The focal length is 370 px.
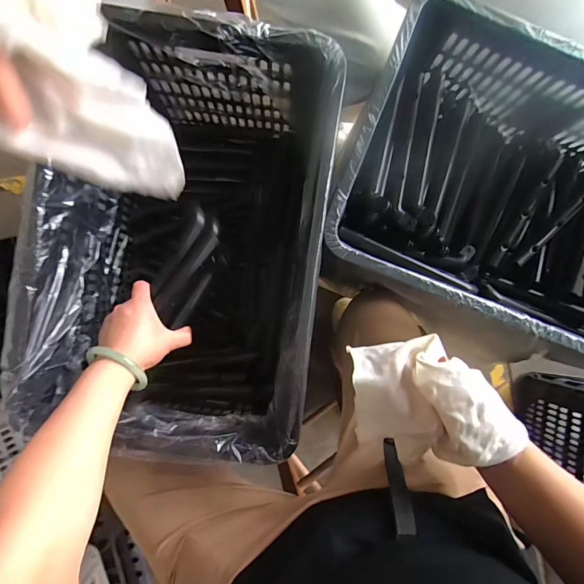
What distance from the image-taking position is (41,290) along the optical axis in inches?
18.53

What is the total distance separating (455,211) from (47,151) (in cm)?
57.5

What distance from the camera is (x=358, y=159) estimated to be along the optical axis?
468 millimetres

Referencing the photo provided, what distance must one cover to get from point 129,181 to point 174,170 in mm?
43

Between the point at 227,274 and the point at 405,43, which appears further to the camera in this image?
the point at 227,274

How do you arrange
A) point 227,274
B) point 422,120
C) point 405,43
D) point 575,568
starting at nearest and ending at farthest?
point 575,568
point 405,43
point 422,120
point 227,274

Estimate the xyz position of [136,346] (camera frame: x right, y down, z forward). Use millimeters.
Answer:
(-186, 65, 438)

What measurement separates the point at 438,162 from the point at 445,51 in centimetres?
15.2

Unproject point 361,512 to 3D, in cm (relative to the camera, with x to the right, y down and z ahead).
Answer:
(7.3, 23.5, 38.5)

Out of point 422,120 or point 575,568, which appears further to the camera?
point 422,120

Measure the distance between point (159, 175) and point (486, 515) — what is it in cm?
51.0

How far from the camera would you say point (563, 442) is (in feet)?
2.901

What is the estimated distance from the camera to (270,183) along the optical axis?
710 mm

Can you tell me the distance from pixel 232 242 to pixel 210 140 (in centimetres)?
19.8

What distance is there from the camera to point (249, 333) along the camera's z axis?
0.641 m

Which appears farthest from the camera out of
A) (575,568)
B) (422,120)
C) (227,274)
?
(227,274)

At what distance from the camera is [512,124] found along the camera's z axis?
647 millimetres

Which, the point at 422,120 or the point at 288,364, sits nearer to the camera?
the point at 288,364

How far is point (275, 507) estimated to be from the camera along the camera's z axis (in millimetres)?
477

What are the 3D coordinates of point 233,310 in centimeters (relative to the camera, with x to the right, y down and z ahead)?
(-10.4, 3.4, 65.5)

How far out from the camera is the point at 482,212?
653 mm

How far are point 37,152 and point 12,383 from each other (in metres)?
0.314

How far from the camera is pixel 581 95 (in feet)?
1.774
